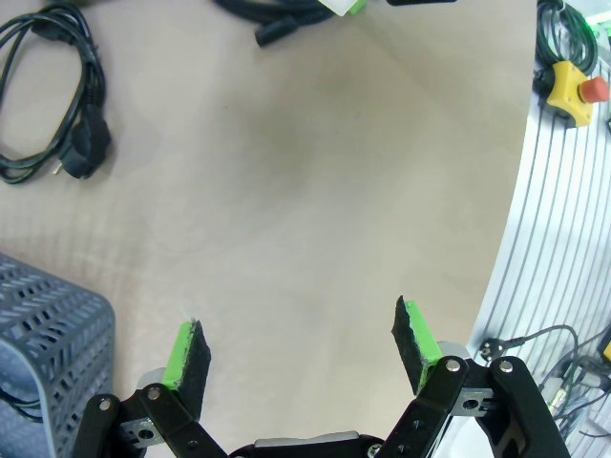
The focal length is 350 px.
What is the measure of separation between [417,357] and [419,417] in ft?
0.116

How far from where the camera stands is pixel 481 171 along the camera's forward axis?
26.6cm

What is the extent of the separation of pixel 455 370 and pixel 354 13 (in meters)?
0.265

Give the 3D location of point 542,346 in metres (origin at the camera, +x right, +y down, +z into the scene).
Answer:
(0.393, 0.187, 0.459)

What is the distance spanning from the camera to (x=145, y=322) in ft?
0.834

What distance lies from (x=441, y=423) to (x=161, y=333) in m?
0.241

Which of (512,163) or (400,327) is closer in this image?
(400,327)

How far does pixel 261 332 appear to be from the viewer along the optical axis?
10.38 inches

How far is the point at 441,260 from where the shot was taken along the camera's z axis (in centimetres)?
27.2

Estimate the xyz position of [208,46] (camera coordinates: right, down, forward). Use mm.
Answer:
(-75, -145, 233)

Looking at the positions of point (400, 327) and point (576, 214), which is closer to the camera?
point (400, 327)

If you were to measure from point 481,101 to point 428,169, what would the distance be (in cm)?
8.4

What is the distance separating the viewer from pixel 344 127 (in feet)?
0.823

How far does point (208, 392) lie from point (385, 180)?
0.227 m

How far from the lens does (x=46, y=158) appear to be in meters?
0.220

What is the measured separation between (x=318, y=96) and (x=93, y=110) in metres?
0.169

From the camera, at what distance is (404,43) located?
24.7 centimetres

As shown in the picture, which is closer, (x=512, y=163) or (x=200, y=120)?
(x=200, y=120)

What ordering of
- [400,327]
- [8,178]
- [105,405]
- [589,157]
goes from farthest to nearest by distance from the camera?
[589,157], [8,178], [400,327], [105,405]

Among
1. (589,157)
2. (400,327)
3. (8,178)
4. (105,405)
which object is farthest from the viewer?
(589,157)

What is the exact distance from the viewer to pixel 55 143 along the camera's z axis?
21.7 centimetres

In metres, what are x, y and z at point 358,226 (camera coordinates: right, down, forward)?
(0.040, -0.006, 0.261)

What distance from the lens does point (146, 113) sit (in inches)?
9.24
